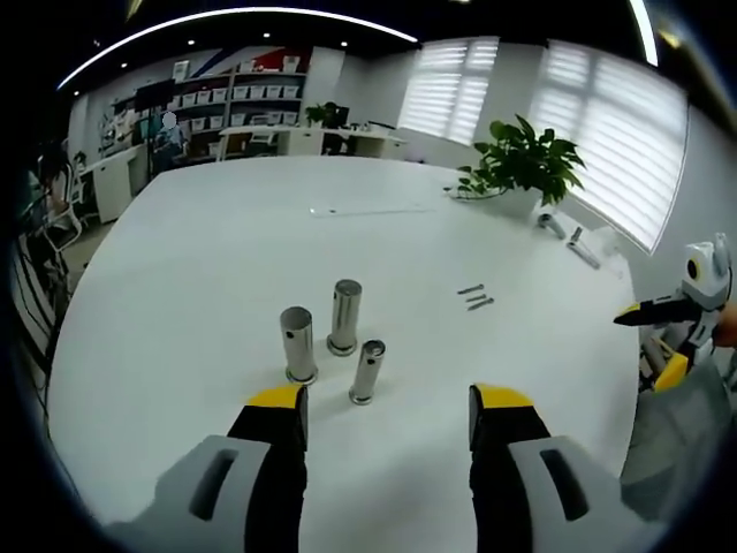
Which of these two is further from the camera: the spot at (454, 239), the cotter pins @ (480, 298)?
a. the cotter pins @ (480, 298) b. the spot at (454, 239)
b
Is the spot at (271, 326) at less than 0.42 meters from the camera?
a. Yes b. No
a
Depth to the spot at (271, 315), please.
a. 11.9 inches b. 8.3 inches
b
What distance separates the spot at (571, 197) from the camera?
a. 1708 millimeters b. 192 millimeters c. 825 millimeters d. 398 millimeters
a
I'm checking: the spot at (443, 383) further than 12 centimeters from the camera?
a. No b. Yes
b
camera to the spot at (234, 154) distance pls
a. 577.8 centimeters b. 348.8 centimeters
b
